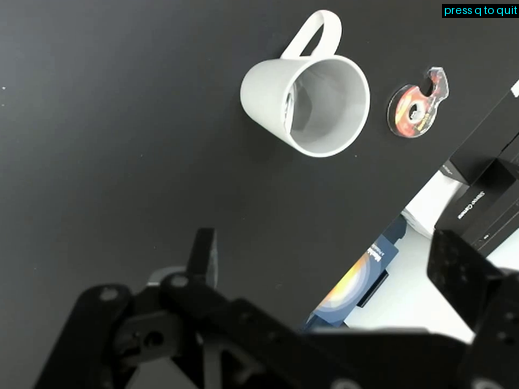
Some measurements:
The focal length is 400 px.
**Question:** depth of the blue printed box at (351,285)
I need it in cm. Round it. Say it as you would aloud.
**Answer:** ninety centimetres

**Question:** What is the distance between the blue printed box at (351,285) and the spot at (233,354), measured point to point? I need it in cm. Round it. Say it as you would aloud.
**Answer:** eighty-six centimetres

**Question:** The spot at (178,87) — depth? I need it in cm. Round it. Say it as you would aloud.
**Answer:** forty-one centimetres

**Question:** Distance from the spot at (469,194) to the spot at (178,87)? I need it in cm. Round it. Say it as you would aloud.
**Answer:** sixty-eight centimetres

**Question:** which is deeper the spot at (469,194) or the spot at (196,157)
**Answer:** the spot at (469,194)

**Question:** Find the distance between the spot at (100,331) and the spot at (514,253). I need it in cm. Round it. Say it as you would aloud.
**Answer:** ninety-six centimetres

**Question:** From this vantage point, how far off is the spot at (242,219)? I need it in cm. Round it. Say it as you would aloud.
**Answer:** forty-nine centimetres

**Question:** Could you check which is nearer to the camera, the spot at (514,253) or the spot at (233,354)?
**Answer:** the spot at (233,354)

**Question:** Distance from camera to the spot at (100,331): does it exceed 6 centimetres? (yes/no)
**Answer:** yes

